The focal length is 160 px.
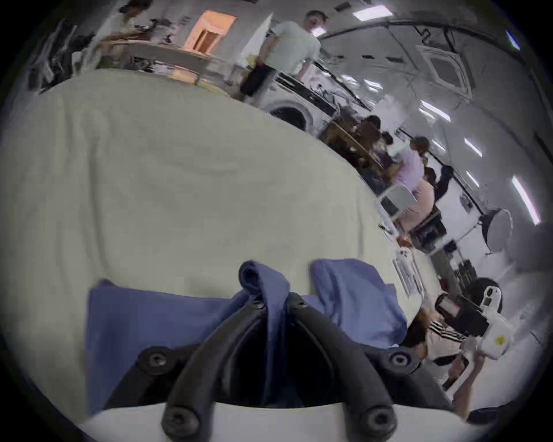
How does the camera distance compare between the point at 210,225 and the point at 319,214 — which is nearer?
the point at 210,225

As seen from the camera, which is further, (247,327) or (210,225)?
(210,225)

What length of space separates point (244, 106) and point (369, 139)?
1247mm

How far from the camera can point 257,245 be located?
20.4cm

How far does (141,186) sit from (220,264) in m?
0.14

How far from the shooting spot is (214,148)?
0.932 feet

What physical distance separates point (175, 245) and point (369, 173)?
6.110 feet

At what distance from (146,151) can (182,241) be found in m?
0.17

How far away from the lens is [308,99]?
1.02 meters

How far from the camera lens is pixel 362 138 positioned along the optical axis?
4.306 ft

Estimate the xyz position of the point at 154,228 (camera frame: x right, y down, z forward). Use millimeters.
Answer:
(-127, 7, 140)

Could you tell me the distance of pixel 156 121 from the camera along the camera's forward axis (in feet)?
0.79

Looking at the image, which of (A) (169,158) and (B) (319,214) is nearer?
(A) (169,158)

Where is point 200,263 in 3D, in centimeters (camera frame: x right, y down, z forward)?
(-7.6, 4.2, 15.0)

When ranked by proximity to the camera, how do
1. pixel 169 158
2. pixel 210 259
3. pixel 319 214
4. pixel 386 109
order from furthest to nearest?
pixel 386 109 > pixel 319 214 > pixel 169 158 > pixel 210 259

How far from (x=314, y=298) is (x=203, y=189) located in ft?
0.66

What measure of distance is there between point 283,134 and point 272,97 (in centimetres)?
67.1

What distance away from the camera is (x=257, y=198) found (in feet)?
0.85

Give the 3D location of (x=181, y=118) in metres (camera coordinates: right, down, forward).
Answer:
(-0.226, -0.246, 0.297)

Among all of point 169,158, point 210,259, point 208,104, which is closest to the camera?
point 210,259

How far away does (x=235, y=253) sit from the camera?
17.9 cm

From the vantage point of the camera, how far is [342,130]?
121.5 centimetres

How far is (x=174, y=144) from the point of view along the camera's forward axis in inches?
9.07
